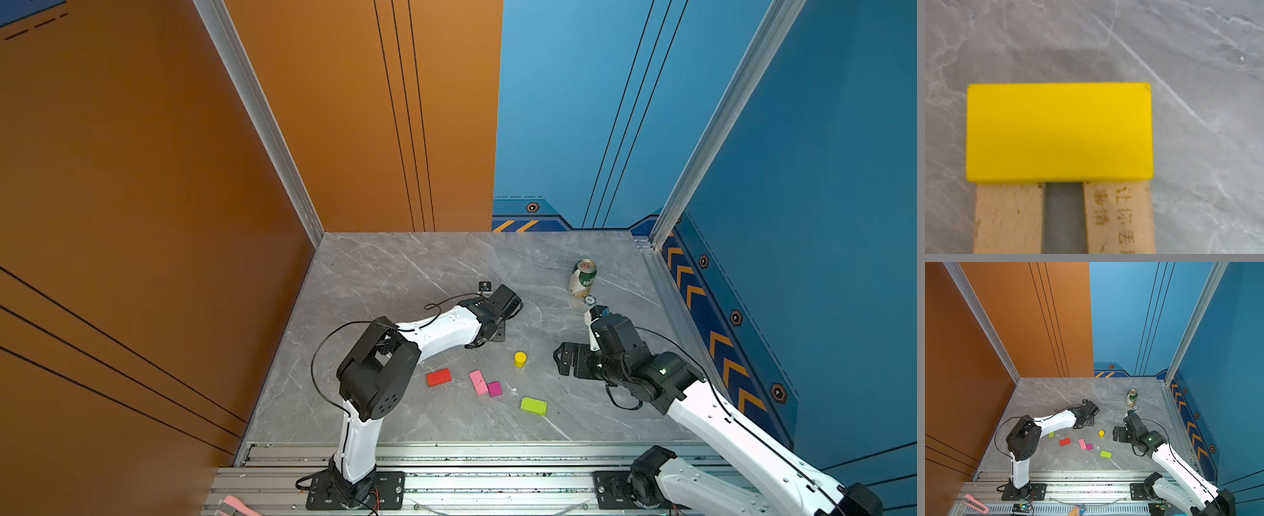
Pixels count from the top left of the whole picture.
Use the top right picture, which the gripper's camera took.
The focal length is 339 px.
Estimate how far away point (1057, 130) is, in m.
0.111
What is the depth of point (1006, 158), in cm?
11.0
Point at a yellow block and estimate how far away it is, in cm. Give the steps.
Location: (1058, 131)
Edge pixels: (966, 134), (1152, 132)
Size in the image = √((1152 - 966)² + (134 - 132)²) = 186 px
Physical size ≈ 6.0 cm
Depth = focal length · physical size / size in the image = 339 · 6.0 / 186 = 10.9 cm
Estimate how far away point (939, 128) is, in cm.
13.9
